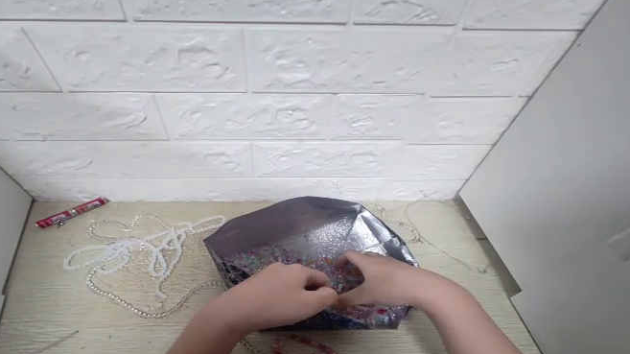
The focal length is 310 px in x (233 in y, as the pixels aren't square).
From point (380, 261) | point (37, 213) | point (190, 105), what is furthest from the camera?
point (37, 213)

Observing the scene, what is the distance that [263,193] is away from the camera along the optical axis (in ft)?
1.552

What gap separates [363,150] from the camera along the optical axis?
1.434 ft

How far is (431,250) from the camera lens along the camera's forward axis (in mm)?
415

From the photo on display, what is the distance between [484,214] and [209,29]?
0.421 metres

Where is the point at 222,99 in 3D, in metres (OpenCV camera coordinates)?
(-0.104, -0.111, 0.363)

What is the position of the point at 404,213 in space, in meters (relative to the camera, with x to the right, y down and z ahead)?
(0.135, 0.076, 0.477)

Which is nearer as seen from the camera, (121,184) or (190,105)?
(190,105)

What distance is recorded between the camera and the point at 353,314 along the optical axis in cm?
28.7

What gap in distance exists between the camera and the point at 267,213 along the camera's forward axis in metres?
0.350

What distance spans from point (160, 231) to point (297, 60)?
1.035ft

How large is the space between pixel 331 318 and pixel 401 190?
0.306 meters

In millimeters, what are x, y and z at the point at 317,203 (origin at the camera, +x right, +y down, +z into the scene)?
(3, 43, 373)

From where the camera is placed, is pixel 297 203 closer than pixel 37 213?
Yes

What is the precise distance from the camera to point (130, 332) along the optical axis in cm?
25.7

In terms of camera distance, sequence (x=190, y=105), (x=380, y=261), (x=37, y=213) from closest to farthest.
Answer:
1. (x=380, y=261)
2. (x=190, y=105)
3. (x=37, y=213)

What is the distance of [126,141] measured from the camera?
1.259ft

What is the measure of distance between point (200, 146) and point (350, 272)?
0.282m

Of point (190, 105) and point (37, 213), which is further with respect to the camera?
point (37, 213)

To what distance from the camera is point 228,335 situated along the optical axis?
0.602ft

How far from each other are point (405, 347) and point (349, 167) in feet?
0.989

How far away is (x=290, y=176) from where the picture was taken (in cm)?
45.5

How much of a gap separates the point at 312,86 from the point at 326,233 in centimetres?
22.4
